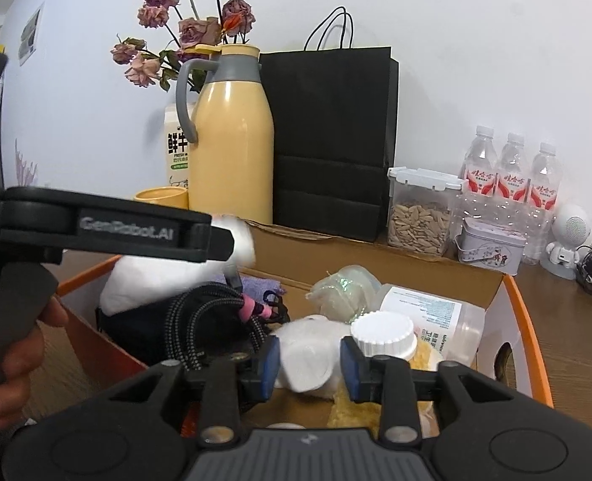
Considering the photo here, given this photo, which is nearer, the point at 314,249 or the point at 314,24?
the point at 314,249

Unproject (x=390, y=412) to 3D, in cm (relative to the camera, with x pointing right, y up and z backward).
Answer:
(2.1, -3.9, -6.1)

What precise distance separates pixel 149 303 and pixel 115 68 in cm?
101.5

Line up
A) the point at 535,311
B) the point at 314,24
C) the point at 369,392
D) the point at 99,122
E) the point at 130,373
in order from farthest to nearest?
the point at 99,122, the point at 314,24, the point at 535,311, the point at 130,373, the point at 369,392

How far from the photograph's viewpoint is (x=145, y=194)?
494mm

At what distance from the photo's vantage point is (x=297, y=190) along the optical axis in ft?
1.802

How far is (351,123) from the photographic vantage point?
0.473m

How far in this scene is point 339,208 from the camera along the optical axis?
0.520 metres

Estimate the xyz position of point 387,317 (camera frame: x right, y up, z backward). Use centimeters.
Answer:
(5.4, -4.5, -17.8)

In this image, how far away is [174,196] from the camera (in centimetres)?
45.9

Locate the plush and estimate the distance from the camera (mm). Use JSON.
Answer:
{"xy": [310, 357], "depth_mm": 182}

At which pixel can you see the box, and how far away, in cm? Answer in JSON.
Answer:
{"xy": [529, 323], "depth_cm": 16.4}

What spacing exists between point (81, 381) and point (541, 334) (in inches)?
18.16

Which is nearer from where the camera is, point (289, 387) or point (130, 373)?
point (130, 373)

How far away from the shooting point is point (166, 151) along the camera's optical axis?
0.550 m

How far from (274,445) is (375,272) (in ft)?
0.876

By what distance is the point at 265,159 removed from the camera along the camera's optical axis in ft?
1.520

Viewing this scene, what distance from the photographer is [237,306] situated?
0.220m

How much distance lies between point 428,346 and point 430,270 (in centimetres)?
12.3
